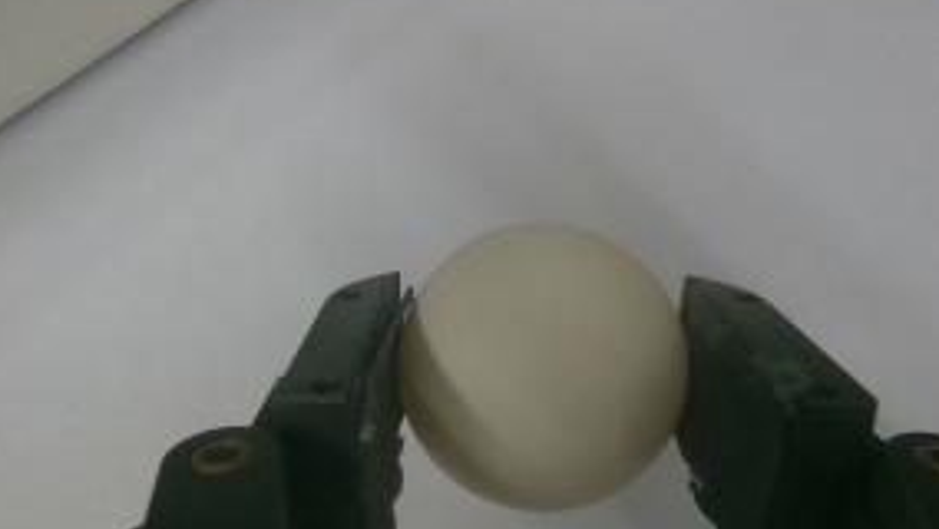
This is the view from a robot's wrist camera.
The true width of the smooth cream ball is 37 millimetres.
